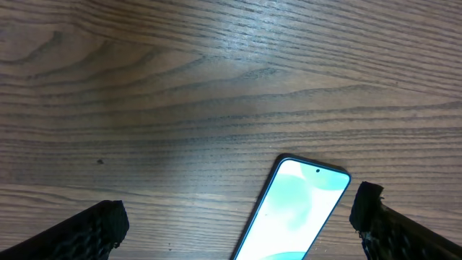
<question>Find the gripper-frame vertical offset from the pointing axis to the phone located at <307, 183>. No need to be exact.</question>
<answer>Go 6 centimeters down.</answer>
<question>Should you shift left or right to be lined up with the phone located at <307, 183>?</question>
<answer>I'd say right.</answer>
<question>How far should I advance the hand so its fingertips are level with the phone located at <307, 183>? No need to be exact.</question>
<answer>I'd say 10 centimeters.</answer>
